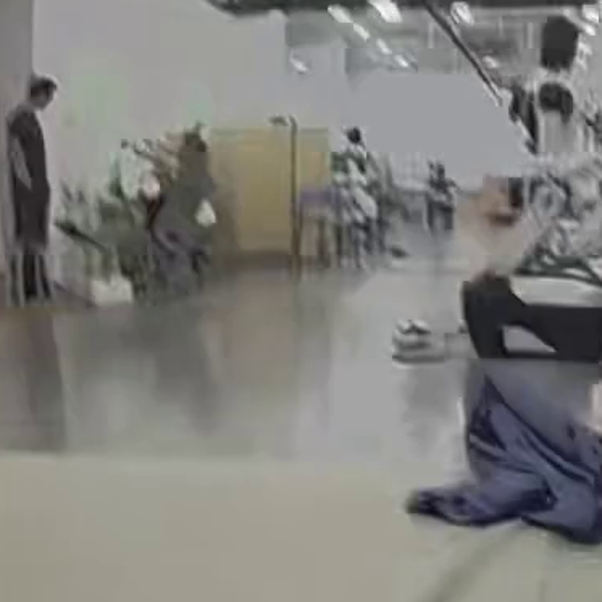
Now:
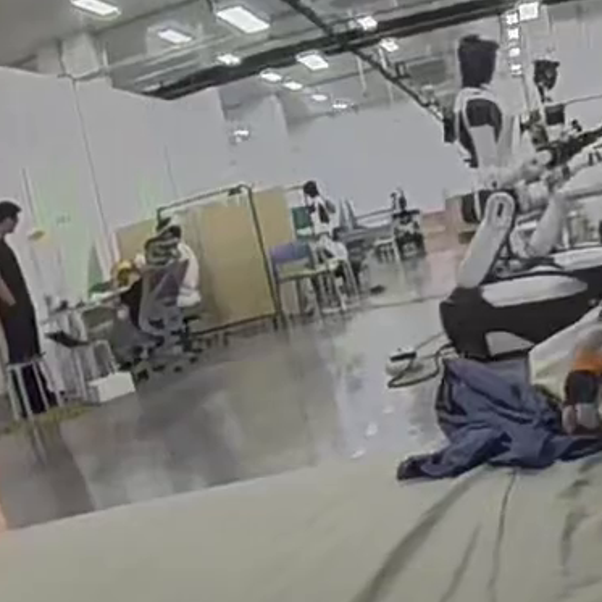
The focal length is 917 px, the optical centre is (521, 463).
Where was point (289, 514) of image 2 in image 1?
[266, 527]
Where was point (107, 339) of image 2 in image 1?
[116, 241]
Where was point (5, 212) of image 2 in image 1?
[41, 88]
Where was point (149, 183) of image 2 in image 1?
[193, 93]
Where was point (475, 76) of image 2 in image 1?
[554, 59]
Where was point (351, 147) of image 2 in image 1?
[403, 104]
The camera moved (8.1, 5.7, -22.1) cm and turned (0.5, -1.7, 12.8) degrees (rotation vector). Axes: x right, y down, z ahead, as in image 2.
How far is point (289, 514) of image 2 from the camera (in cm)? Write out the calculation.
Same point in image 1: (266, 527)
Lens distortion: too large to triangulate
Depth ≈ 107.5 cm
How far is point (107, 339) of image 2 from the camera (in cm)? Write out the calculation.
Same point in image 1: (116, 241)
Lens distortion: too large to triangulate
Depth ≈ 648.1 cm
